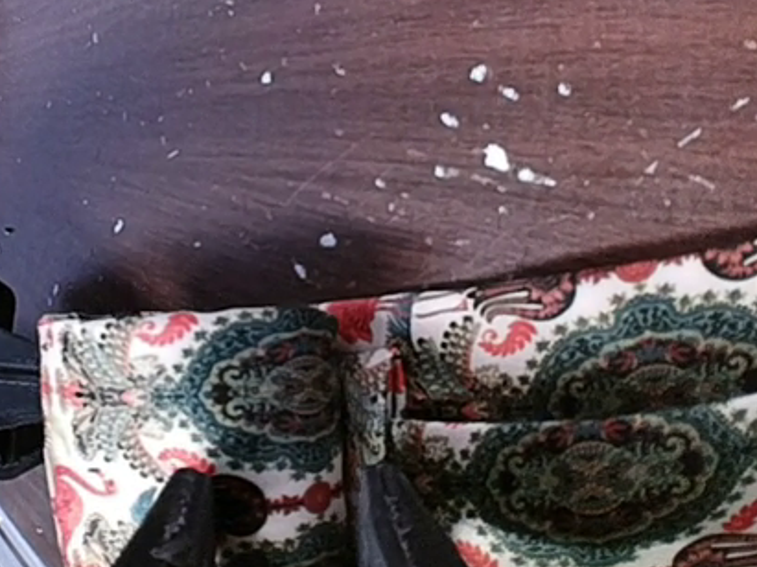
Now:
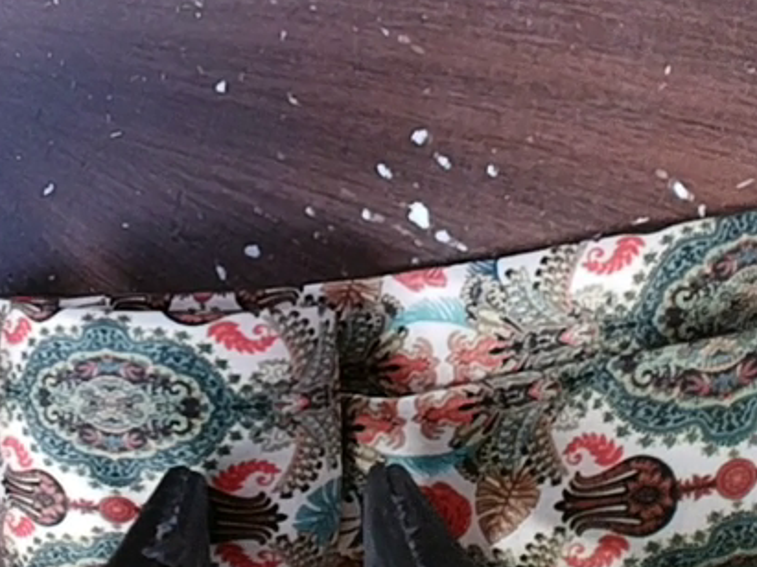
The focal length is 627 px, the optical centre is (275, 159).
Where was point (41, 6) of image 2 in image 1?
[83, 48]
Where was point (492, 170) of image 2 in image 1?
[564, 88]
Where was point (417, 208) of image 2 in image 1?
[492, 151]
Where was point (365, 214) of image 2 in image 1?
[438, 171]
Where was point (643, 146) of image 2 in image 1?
[722, 19]
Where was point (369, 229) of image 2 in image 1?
[445, 186]
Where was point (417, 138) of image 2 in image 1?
[476, 76]
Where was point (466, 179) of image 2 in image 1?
[539, 106]
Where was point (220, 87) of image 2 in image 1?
[265, 78]
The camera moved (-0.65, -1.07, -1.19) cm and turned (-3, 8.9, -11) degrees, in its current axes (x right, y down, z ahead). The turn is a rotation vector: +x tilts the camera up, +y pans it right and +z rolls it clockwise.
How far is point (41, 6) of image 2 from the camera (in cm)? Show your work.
Same point in image 1: (83, 48)
Lens distortion: too large to triangulate
Depth ~ 21.4 cm
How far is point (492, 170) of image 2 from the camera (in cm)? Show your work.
Same point in image 1: (564, 88)
Lens distortion: too large to triangulate
Depth ~ 11.2 cm
